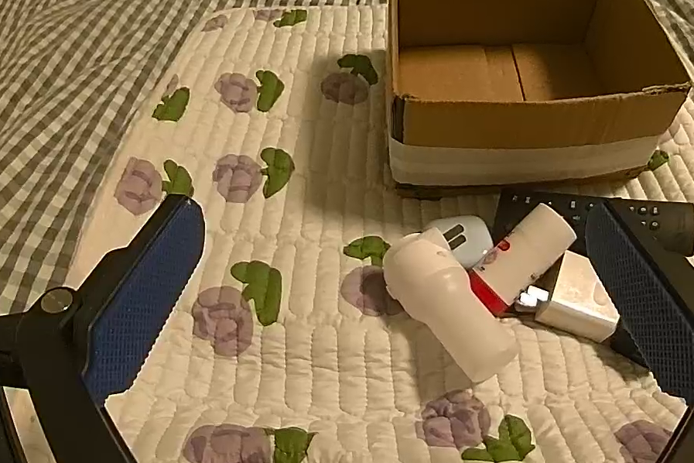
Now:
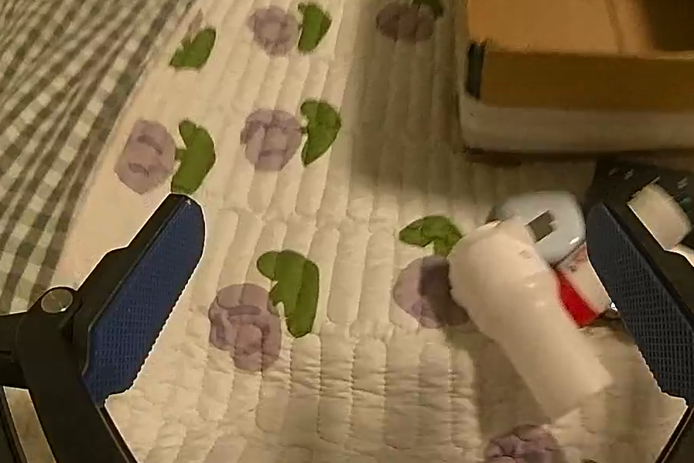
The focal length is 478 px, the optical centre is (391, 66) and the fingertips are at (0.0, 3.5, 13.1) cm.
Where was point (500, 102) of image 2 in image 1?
[419, 143]
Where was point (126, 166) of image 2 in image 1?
[123, 193]
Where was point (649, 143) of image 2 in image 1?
[547, 176]
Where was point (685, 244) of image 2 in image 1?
[572, 249]
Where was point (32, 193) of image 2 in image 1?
[40, 212]
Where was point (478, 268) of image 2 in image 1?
[406, 268]
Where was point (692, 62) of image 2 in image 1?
[568, 106]
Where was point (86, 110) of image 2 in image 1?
[83, 149]
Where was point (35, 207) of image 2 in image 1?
[44, 223]
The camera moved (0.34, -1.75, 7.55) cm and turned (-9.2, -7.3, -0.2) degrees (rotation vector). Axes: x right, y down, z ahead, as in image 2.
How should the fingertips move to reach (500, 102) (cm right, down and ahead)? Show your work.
Match in image 1: (419, 143)
Lens distortion: small
Without the rotation = (419, 143) rotated by (9.2, 7.3, 0.2) degrees = (480, 66)
Parallax in y = 66 − 102 = -36 px
Pixels from centre = 66 − 66 = 0 px
Depth = (focal length × move down − pixels from centre × move ahead) ÷ parallax = (478 × (-1.75) − 0 × 7.55) ÷ (-36) = (-836.5 − 0) ÷ (-36) = -836.5 ÷ (-36) = 23.2 cm
Right of the camera = (x − centre x) × depth ÷ focal length = (500 − 391) × 23.2 ÷ 478 = 5.3 cm
Down from the camera = (y − centre y) × depth ÷ focal length = (102 − 66) × 23.2 ÷ 478 = 1.7 cm
Offset = (right, down, depth) − fingertips = (5.3, 1.7, 23.2) − (0.0, 3.5, 13.1) = (5.3, -1.8, 10.1) cm
Between the fingers? no
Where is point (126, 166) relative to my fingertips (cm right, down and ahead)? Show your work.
Match in image 1: (123, 193)
Lens distortion: too large to triangulate
Depth by eye ≈ 22.9 cm
Right of the camera ≈ -14.6 cm
Down from the camera ≈ 5.5 cm
Offset = (right, down, depth) − fingertips = (-14.6, 5.5, 22.9) − (0.0, 3.5, 13.1) = (-14.6, 2.0, 9.8) cm
Between the fingers? no
